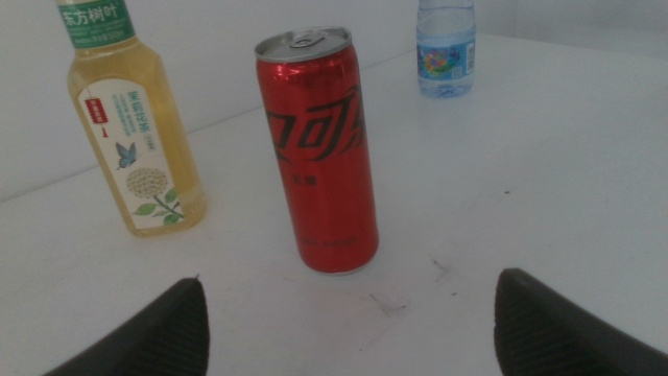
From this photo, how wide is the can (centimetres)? It's about 5 centimetres across.
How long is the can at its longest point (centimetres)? Maybe 15 centimetres.
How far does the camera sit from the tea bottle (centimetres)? Close to 32 centimetres.
